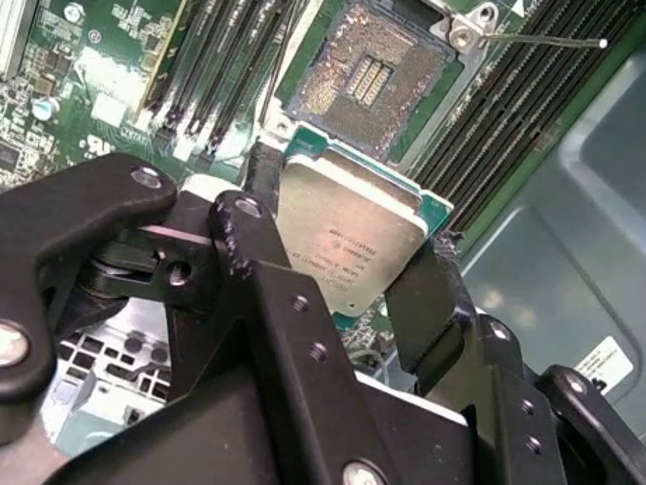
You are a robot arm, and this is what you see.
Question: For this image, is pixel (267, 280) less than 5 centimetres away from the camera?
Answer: Nope

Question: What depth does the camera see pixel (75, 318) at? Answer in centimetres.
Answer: About 9.9 centimetres

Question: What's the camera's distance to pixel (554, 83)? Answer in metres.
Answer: About 0.242 metres

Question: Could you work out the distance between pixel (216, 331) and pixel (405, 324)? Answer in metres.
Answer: About 0.063 metres

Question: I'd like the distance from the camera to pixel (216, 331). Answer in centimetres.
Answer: About 9.7 centimetres

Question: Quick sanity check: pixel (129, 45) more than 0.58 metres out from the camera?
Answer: Nope

